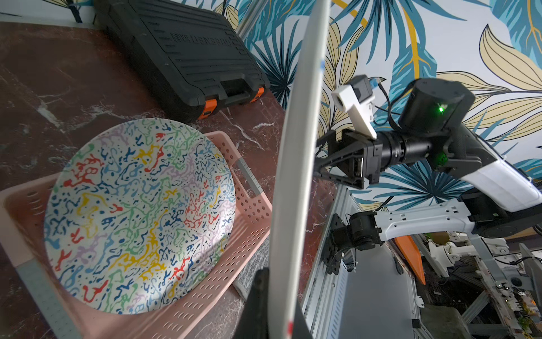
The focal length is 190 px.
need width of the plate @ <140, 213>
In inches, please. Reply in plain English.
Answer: I'd put it at 9.6in.
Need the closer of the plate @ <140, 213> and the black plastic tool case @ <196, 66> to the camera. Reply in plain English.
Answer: The plate, I think.
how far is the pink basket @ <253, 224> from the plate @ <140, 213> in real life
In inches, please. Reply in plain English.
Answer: It comes to 8.6in.
